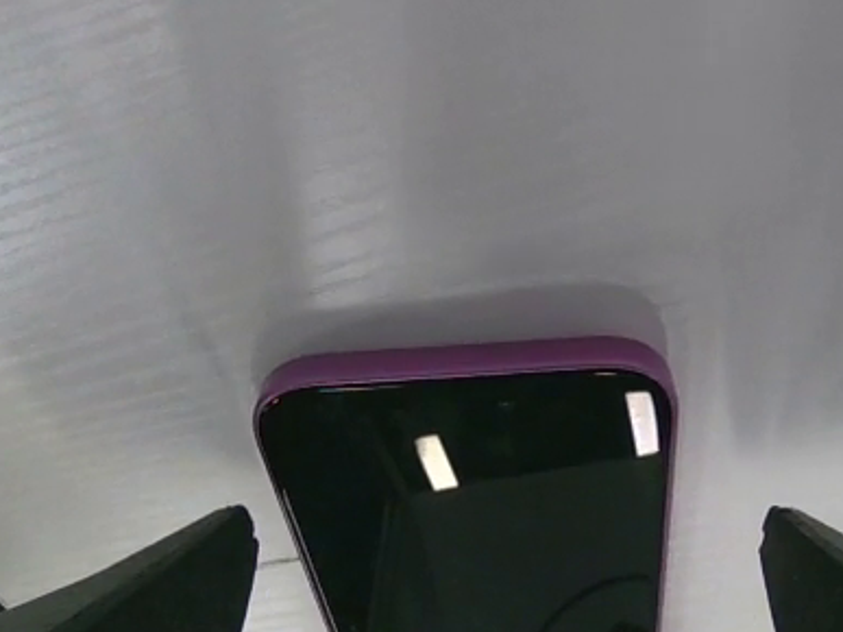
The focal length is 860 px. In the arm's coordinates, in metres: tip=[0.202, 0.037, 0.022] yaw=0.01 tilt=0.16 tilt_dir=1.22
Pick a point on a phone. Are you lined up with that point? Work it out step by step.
Phone: pixel (473, 491)
Going straight down, the gripper lands at: (504, 503)
Offset right in the picture: about -0.005 m
Offset up in the picture: about 0.003 m
Picture right, in the arm's axes = (cos(yaw), sin(yaw)) = (cos(0.01), sin(0.01)) = (1.000, 0.010)
Picture up, in the arm's axes = (-sin(yaw), cos(yaw)) = (-0.010, 1.000)
Move = offset right * picture right + offset up * picture up = -0.005 * (1.000, 0.010) + 0.003 * (-0.010, 1.000) = (-0.005, 0.003) m
Target = tip + move = (0.202, 0.037) + (-0.005, 0.003) = (0.197, 0.040) m
Distance to move = sqrt((-0.005)^2 + 0.003^2) = 0.006 m
Lined up (within 0.02 m)? 0.006 < 0.02, so yes
